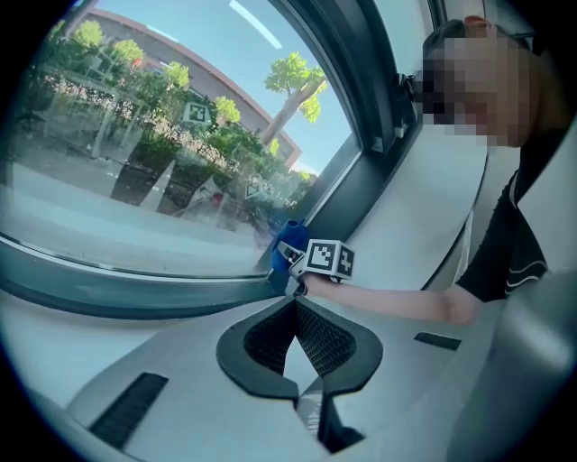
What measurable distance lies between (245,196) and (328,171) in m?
0.255

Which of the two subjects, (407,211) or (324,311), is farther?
(407,211)

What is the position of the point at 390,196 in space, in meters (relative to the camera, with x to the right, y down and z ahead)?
(0.292, -0.098, 0.345)

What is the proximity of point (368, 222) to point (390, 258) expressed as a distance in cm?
12.1

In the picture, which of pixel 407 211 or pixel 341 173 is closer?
pixel 407 211

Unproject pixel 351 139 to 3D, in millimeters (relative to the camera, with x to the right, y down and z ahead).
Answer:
(176, -269, 344)

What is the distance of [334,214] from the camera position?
40.5cm

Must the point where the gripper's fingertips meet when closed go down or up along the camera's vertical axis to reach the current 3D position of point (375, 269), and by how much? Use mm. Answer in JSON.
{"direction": "down", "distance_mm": 56}

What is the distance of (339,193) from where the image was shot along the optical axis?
0.401m

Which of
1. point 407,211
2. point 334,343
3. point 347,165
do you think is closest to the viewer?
point 334,343

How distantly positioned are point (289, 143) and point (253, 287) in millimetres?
448

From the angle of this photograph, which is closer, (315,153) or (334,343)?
(334,343)

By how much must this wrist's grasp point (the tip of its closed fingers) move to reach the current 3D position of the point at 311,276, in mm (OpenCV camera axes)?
(31, 40, 150)

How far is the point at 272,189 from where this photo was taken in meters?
0.350

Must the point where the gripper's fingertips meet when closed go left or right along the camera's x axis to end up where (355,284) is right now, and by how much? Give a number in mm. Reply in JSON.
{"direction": "right", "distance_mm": 175}

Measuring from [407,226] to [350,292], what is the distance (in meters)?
0.259

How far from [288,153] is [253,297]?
1.409 feet

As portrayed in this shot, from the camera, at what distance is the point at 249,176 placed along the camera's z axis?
0.290m

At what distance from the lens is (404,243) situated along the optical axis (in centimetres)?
30.3

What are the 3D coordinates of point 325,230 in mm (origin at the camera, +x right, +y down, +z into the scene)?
(105, 3, 413)

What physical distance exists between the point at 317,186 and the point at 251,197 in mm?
205

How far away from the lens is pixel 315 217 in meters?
0.433

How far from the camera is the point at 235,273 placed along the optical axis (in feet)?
1.401

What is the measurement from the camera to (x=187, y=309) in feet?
0.808

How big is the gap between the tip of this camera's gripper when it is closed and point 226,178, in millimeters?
267

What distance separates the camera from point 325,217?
16.47 inches

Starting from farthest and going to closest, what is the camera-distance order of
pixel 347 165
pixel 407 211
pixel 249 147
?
pixel 347 165
pixel 407 211
pixel 249 147
